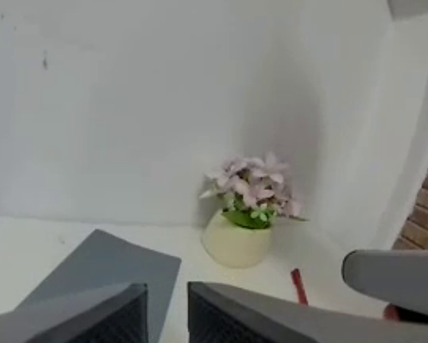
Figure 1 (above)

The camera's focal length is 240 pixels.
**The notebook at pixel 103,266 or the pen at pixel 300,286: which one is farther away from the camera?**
pen

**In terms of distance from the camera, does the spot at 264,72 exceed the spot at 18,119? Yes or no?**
Yes.

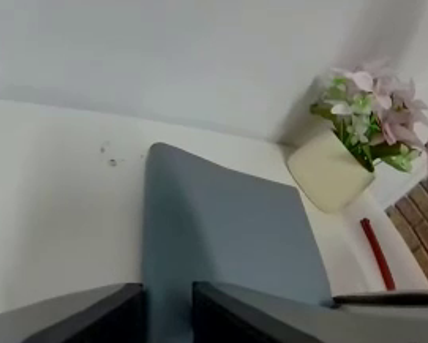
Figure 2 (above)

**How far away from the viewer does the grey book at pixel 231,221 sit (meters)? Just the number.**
0.158

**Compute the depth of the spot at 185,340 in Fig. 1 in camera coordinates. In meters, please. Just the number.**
0.252

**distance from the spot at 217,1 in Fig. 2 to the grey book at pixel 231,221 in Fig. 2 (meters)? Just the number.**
0.171

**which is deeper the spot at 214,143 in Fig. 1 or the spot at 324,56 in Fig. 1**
spot at 324,56 in Fig. 1

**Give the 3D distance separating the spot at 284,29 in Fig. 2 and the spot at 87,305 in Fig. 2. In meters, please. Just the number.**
0.274

